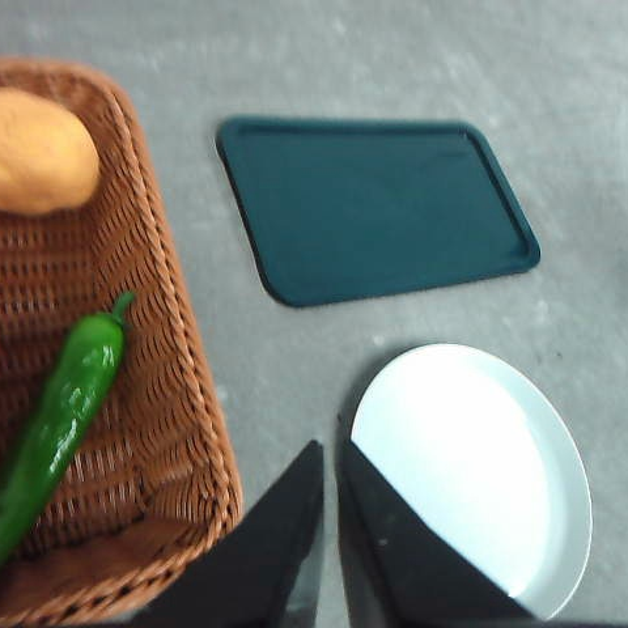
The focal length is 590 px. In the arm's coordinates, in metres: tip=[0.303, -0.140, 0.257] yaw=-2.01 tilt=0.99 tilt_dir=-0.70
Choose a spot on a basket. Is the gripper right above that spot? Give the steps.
Basket: pixel (173, 339)
Going straight down, the gripper lands at: (169, 606)
Offset right in the image ≈ -0.025 m
Offset up in the image ≈ 0.114 m
Image right, in the arm's axes = (cos(yaw), sin(yaw)) = (cos(-2.01), sin(-2.01)) = (-0.425, -0.905)
Image up, in the arm's axes = (-sin(yaw), cos(yaw)) = (0.905, -0.425)
Move = offset right × image right + offset up × image up = -0.025 × (-0.425, -0.905) + 0.114 × (0.905, -0.425) = (0.114, -0.026) m
Target = tip + move = (0.303, -0.140) + (0.114, -0.026) = (0.417, -0.166) m
Length of the move = √(0.114² + (-0.026)²) = 0.117 m
Lined up (within 0.02 m)? 0.117 ≥ 0.02, so no
